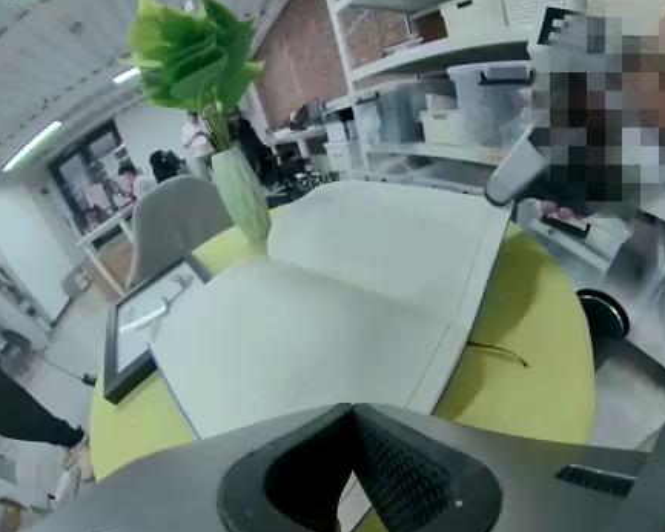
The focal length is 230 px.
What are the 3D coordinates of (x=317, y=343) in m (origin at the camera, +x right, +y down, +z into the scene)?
(-0.010, 0.047, 0.136)

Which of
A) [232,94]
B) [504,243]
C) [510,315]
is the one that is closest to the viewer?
[510,315]

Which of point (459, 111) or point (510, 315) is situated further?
point (459, 111)

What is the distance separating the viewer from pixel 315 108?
98.66 inches

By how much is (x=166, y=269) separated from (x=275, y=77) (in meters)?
4.631

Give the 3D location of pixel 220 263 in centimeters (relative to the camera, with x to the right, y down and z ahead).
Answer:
(-15.2, -0.5, 30.3)

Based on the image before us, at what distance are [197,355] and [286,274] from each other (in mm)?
93

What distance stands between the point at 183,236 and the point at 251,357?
755 mm

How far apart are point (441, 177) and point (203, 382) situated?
3.788 ft

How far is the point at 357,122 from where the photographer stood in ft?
4.278

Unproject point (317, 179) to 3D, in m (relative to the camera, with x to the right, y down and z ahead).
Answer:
(-0.137, -0.760, 2.003)

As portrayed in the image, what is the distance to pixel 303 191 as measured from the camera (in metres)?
2.201

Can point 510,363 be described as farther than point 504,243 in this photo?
No

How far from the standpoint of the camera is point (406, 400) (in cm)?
10.4

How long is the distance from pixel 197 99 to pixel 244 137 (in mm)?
2924

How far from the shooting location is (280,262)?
220 mm

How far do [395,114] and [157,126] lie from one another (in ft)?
17.928

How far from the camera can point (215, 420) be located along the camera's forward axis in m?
0.115

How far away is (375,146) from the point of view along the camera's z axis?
1316 mm

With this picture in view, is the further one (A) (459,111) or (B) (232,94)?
(A) (459,111)

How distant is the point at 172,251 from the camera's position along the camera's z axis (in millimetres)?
689

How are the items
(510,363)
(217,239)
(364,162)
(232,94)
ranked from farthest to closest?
1. (364,162)
2. (217,239)
3. (232,94)
4. (510,363)

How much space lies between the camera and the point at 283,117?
402.8cm
